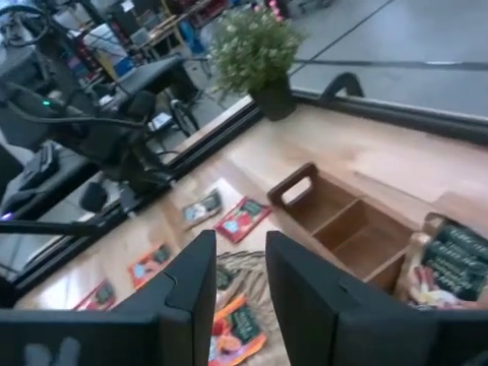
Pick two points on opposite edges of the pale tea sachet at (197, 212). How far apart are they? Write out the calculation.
Real size ≈ 7.3 cm
Edges: (185, 220), (221, 198)
Apparent size = sqrt((221 - 185)^2 + (220 - 198)^2) = 42 px
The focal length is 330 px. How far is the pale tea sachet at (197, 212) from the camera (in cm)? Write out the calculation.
Depth = focal length * real size / apparent size = 330 * 7.3 / 42 = 57.4 cm
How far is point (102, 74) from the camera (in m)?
1.264
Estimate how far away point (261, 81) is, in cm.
58.6
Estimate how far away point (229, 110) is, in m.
0.819
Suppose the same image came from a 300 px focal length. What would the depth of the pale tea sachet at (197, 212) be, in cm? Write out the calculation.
Depth = focal length * real size / apparent size = 300 * 7.3 / 42 = 52.1 cm
